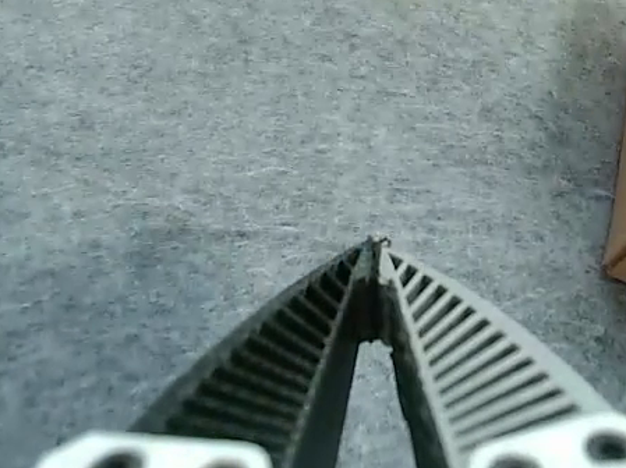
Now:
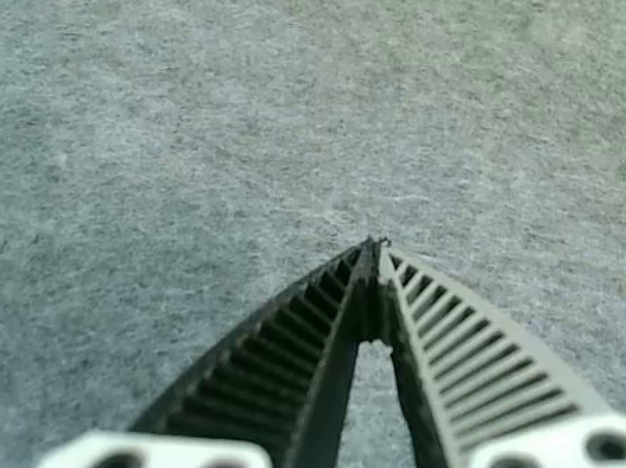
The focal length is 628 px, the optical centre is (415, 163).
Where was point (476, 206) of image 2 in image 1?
[336, 169]
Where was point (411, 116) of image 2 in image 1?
[262, 87]
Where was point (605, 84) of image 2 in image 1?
[463, 30]
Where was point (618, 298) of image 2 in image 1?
[487, 237]
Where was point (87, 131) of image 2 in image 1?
out of view
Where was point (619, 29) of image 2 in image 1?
out of view
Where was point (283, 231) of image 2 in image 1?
[127, 226]
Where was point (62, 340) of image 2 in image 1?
out of view
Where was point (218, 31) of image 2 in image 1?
[35, 24]
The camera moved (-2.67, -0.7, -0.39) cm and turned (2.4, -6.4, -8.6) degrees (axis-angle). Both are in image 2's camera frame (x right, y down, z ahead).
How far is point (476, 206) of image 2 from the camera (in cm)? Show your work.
In image 1: (336, 169)
Lens distortion: small
With the camera's turn undone = (336, 169) rotated by (-2.4, 6.4, 8.6) degrees = (404, 189)
Disparity in x = 404 − 476 = -72 px
Pixels from centre = 404 − 415 = -11 px
Depth = (focal length × move right − pixels from centre × move ahead) ÷ disparity = (628 × (-2.67) − (-11) × (-0.39)) ÷ (-72) = (-1676.76 − 4.29) ÷ (-72) = -1681.05 ÷ (-72) = 23.3 cm
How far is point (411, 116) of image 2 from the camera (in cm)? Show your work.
In image 1: (262, 87)
Lens distortion: small
With the camera's turn undone = (262, 87) rotated by (-2.4, 6.4, 8.6) degrees = (346, 98)
Disparity in x = 346 − 411 = -65 px
Pixels from centre = 346 − 415 = -69 px
Depth = (focal length × move right − pixels from centre × move ahead) ÷ disparity = (628 × (-2.67) − (-69) × (-0.39)) ÷ (-65) = (-1676.76 − 26.91) ÷ (-65) = -1703.67 ÷ (-65) = 26.2 cm
